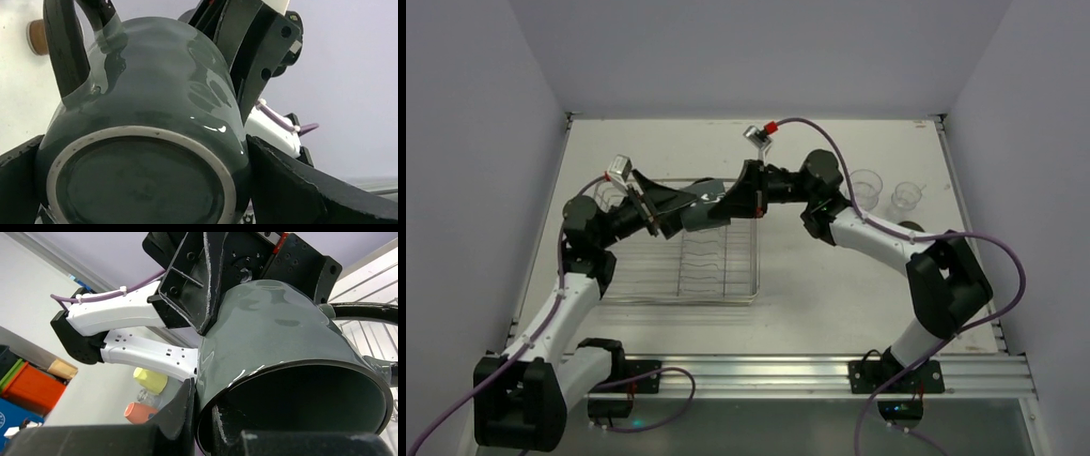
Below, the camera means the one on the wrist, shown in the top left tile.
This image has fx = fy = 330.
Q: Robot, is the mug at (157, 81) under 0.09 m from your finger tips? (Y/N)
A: Y
